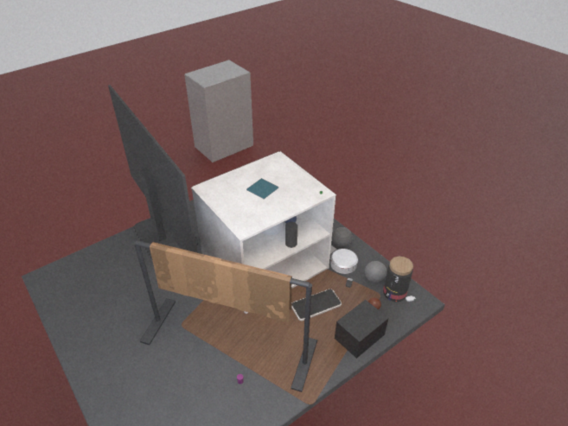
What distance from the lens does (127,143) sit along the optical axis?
1.627 meters

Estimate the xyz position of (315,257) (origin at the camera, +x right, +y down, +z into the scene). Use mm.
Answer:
(105, 146, 1579)

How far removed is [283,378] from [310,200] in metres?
0.483

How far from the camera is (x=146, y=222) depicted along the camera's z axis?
170.0 cm

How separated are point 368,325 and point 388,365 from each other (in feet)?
3.482

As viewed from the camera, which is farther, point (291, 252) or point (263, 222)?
point (291, 252)

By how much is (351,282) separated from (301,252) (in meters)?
0.200

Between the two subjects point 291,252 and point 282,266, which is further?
point 282,266

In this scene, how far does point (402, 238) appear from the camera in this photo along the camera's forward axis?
9.442 ft

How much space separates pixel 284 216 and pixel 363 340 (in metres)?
0.389

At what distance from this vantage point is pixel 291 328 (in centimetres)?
137.4

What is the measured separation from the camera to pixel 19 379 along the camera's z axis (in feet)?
7.061

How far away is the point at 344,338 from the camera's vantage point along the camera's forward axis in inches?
51.36

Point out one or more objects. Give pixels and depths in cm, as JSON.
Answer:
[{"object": "cylinder", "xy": [291, 234], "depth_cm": 136.6}, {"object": "box", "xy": [360, 328], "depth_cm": 128.1}, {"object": "can", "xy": [343, 261], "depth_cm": 152.8}, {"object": "tile", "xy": [262, 188], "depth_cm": 136.2}]

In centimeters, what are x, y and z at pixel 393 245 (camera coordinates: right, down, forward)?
(64.2, 19.3, 282.8)

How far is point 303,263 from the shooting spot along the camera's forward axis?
5.102 ft

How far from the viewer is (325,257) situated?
1.526 meters
